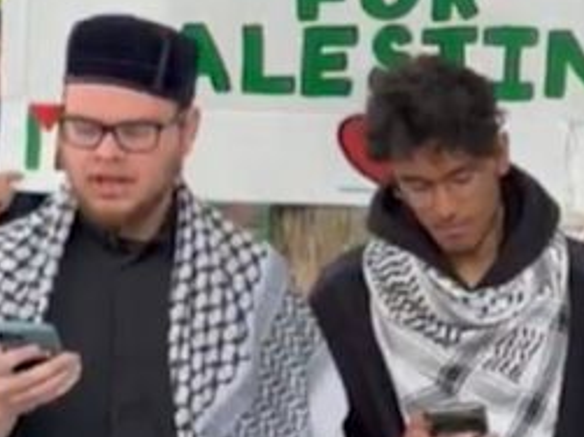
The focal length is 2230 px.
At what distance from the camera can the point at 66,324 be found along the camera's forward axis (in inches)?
147

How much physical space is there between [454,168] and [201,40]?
1.53m

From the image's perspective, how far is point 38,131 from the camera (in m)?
5.30

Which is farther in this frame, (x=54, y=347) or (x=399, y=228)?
(x=399, y=228)

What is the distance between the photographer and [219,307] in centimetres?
376

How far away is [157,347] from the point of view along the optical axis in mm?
3735

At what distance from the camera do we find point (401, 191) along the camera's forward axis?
421 cm

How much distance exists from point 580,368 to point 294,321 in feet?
2.02

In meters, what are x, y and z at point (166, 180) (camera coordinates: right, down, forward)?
(-0.21, -0.06, 3.72)

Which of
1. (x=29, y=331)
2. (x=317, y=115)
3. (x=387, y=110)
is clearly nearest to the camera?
(x=29, y=331)

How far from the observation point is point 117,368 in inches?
147

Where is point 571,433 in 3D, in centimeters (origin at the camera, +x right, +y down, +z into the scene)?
(52, 40, 417)

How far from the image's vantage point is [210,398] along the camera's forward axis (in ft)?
12.2

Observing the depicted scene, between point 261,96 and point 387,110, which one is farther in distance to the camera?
point 261,96

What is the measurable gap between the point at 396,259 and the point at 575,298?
352mm

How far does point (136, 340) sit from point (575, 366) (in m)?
0.91

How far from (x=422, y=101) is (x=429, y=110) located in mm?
23

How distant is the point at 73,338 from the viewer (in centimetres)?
373

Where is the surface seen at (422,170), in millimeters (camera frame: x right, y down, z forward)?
(239, -88, 4095)

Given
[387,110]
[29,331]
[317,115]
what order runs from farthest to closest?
[317,115]
[387,110]
[29,331]

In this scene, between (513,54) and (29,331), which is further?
(513,54)

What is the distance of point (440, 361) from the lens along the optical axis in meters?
4.11

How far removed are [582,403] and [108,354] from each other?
968mm
